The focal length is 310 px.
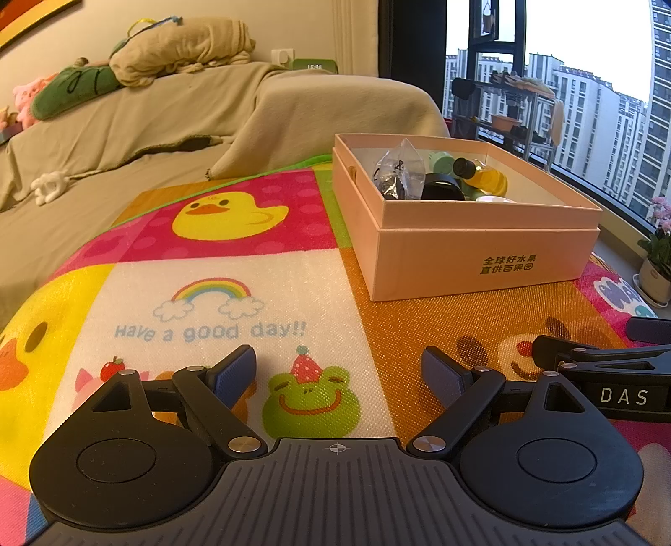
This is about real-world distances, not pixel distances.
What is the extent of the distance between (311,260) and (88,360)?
17.9 cm

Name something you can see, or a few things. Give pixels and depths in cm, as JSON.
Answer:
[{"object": "covered sofa", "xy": [167, 117], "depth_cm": 81.5}, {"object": "cartoon play mat", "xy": [235, 285], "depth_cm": 21.4}]

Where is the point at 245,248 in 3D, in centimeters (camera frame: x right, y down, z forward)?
(-7.4, -2.4, 25.4)

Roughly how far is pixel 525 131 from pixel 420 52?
1407 millimetres

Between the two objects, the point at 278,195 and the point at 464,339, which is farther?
the point at 278,195

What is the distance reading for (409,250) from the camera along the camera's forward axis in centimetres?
17.8

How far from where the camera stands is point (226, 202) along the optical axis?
33.5 cm

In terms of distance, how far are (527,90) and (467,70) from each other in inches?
51.56

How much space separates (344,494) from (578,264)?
26.9 cm

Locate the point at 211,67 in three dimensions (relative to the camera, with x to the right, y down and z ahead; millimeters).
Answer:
(-396, -673, 787)

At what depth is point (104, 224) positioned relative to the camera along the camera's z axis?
47.5 centimetres

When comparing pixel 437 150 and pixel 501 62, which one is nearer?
pixel 437 150

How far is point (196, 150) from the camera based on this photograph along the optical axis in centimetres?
86.9

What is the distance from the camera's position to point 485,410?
0.071 m

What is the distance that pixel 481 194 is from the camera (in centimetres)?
30.5

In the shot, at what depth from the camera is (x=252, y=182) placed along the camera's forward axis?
0.385 m

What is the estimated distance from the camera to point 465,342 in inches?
6.84

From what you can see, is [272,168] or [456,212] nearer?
[456,212]
